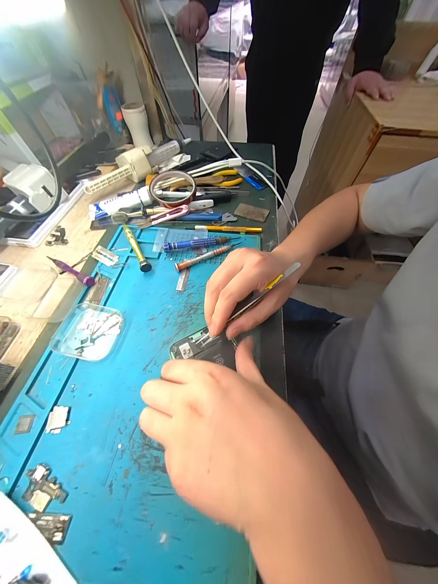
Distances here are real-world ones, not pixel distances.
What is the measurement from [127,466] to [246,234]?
0.324 metres

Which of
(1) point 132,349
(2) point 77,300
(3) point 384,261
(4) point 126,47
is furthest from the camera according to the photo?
(3) point 384,261

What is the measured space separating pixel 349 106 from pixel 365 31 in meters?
0.184

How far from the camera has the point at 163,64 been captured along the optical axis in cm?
78.9

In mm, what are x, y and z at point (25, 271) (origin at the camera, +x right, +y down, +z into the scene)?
(-297, -32, 288)

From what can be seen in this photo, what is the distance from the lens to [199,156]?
1.476 feet

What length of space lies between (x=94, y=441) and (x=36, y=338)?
0.152 metres

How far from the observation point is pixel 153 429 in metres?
0.137

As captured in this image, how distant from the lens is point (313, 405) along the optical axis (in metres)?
0.363

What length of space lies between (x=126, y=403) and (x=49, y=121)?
71.5 cm

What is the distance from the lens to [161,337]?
0.757 ft

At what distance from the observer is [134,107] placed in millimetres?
426

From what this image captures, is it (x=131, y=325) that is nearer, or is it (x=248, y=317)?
(x=248, y=317)

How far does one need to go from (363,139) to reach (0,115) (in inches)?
33.42

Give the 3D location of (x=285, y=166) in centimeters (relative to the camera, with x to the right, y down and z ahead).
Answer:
(48.9, -92.5, 137.9)

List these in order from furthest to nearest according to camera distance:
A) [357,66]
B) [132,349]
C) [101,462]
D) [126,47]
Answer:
[357,66]
[126,47]
[132,349]
[101,462]

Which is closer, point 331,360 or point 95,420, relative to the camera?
point 95,420

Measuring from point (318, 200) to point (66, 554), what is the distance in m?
1.105

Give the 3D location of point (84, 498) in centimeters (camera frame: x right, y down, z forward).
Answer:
(-11.2, 17.3, 15.7)

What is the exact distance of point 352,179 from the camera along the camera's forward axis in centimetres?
60.8

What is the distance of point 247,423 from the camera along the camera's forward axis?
113mm

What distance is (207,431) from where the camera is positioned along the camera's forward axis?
0.383ft

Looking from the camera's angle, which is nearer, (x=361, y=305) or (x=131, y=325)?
(x=131, y=325)
